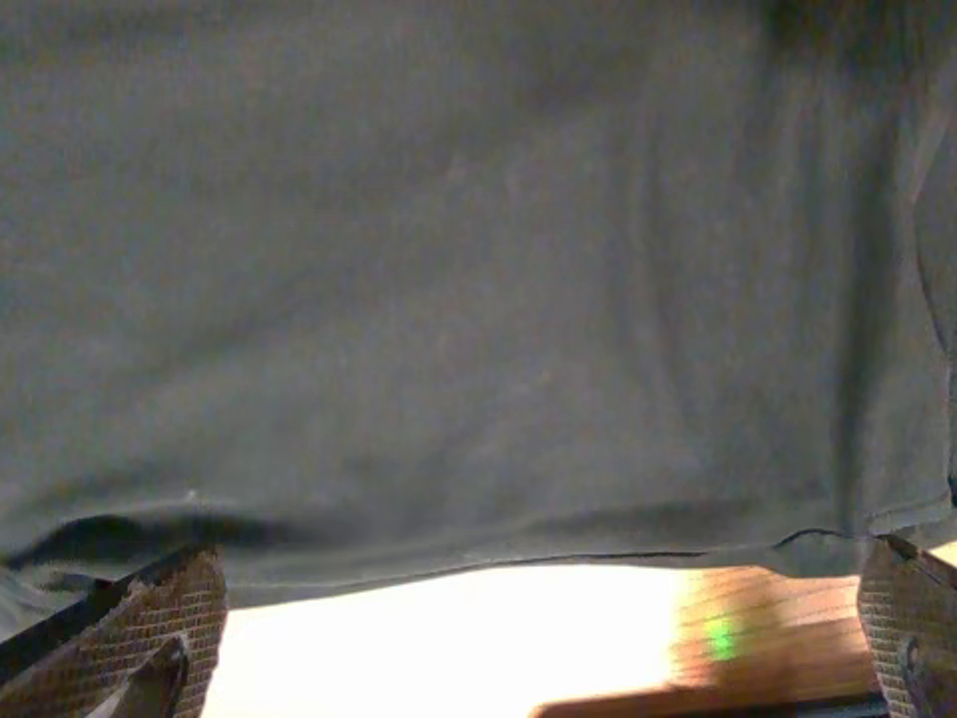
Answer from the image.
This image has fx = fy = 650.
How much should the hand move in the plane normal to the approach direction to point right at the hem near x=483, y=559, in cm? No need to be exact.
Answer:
left 2cm; down 12cm
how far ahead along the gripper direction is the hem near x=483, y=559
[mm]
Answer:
about 135mm
